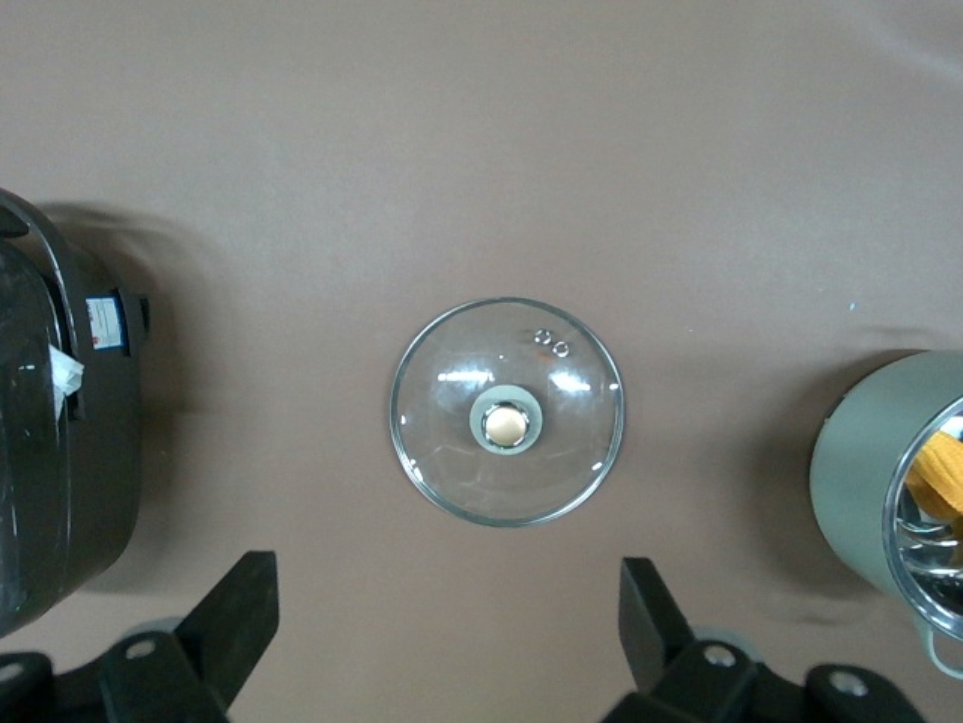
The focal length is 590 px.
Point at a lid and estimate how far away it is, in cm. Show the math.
Pixel: (452, 451)
Opposite edges: (390, 411), (625, 411)
Size in the image = 625 - 390 = 235 px
True size ~ 24.2 cm
Distance = focal length * true size / size in the image = 590 * 24.2 / 235 = 60.8 cm
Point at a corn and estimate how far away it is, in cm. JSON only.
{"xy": [941, 475], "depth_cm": 52.3}
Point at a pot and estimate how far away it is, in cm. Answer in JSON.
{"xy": [867, 482], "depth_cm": 49.5}
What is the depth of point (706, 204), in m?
0.571
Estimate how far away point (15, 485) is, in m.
0.440
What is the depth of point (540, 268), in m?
0.585
